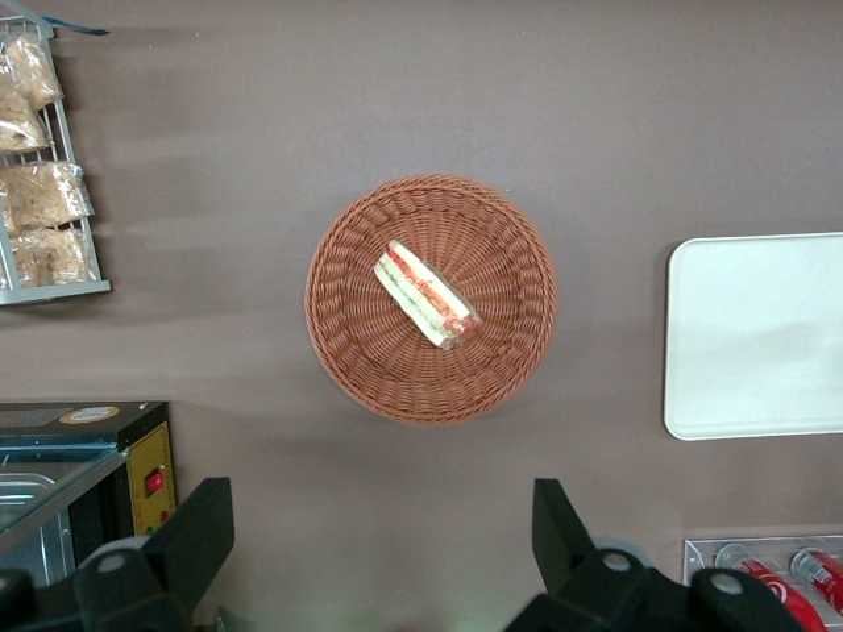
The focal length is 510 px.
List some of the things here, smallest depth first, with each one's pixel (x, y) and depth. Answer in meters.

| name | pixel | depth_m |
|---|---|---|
| gray wire rack | [8, 265] | 0.486 |
| black yellow toaster machine | [77, 478] | 0.501 |
| bagged bread | [30, 71] | 0.533 |
| wrapped sandwich | [436, 308] | 0.547 |
| bagged bread | [42, 192] | 0.552 |
| bagged bread | [63, 254] | 0.573 |
| brown wicker basket | [473, 235] | 0.605 |
| white tray | [755, 324] | 0.646 |
| white tray | [776, 553] | 0.688 |

